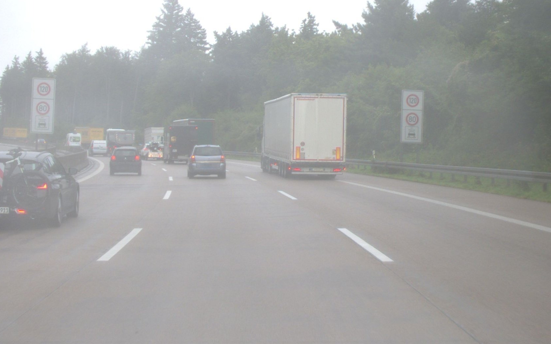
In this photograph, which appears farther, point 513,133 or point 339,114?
point 513,133

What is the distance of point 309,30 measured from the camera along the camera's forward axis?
166 feet

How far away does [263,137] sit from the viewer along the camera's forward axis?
2010 inches

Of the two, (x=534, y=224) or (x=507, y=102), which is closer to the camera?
(x=534, y=224)

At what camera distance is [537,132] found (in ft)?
170

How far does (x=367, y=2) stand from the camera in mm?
61922

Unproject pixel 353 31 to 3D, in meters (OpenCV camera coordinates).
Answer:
(4.26, -7.70, 62.13)

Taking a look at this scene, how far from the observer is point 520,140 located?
2376 inches

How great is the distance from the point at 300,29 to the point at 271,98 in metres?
3.34

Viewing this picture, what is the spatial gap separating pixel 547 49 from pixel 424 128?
1448 cm

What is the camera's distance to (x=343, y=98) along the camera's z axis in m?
51.0

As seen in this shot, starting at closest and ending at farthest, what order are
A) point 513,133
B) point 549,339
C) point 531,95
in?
point 549,339, point 531,95, point 513,133

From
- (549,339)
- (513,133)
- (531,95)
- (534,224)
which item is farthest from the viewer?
(513,133)

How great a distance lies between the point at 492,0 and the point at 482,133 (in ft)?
23.4

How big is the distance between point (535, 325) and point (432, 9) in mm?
53185

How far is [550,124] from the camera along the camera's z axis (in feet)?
161

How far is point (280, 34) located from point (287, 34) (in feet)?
1.08

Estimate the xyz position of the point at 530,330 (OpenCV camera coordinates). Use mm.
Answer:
(2165, 1341, 9641)

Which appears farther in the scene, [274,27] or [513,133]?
[513,133]

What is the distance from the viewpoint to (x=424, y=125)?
62.2 meters

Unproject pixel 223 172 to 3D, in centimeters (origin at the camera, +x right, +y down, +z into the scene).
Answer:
(-235, 1, 5095)

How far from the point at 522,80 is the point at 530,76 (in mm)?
417

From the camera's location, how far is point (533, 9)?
45708mm
